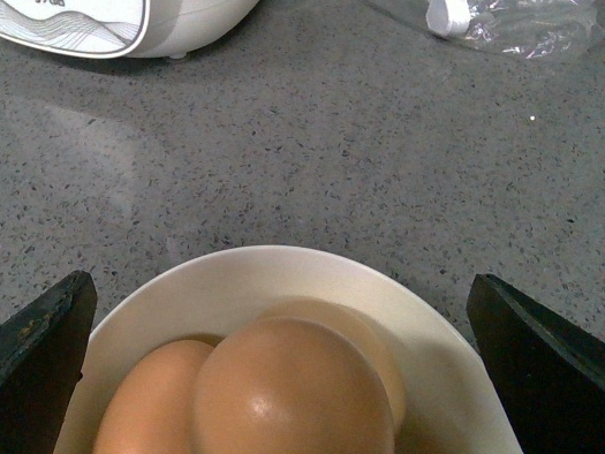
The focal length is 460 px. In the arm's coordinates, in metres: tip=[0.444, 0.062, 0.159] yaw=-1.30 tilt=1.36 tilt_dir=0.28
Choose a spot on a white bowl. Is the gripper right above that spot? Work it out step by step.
White bowl: at (214, 293)
Spot straight below the gripper: (269, 425)
Error right in the image ≈ -0.016 m
Error up in the image ≈ 0.023 m
Image right, in the arm's axes = (cos(yaw), sin(yaw)) = (cos(-1.30), sin(-1.30)) = (0.267, -0.964)
Image up, in the arm's axes = (-sin(yaw), cos(yaw)) = (0.964, 0.267)
Move = error right × image right + error up × image up = -0.016 × (0.267, -0.964) + 0.023 × (0.964, 0.267) = (0.018, 0.022) m
Goal = tip + move = (0.444, 0.062) + (0.018, 0.022) = (0.462, 0.084) m
Distance to move = √(0.018² + 0.022²) = 0.028 m
Lined up (within 0.02 m)? 0.028 ≥ 0.02, so no
